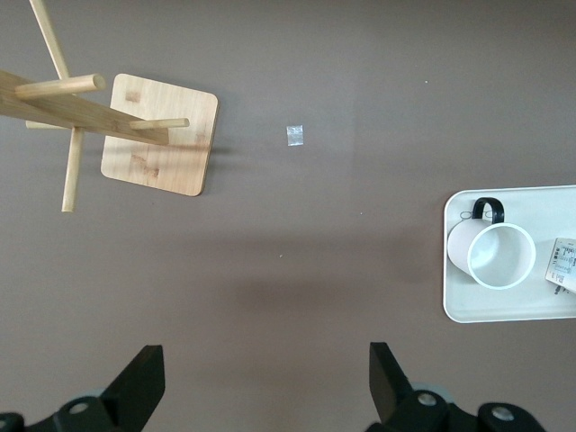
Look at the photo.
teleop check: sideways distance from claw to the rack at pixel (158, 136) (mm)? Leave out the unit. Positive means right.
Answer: -179
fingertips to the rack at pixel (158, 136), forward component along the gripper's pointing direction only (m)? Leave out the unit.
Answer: 0.348
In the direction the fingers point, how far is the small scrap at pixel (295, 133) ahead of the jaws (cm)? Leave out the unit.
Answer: 39.0
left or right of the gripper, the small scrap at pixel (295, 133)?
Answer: right
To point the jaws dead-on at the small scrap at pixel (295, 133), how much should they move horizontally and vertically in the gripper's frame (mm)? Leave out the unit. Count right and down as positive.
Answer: [17, -162]
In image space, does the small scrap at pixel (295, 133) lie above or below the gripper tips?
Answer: above
